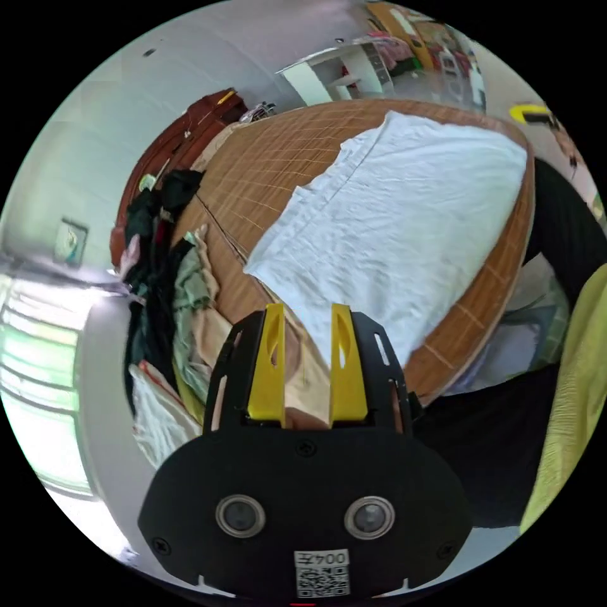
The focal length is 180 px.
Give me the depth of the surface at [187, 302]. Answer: The depth is 45.5 centimetres.
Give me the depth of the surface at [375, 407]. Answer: The depth is 6.2 centimetres.
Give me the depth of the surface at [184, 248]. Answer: The depth is 57.2 centimetres.
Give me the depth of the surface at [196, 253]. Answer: The depth is 57.0 centimetres.
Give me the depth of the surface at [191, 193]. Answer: The depth is 99.5 centimetres.
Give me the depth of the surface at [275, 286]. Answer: The depth is 35.4 centimetres.
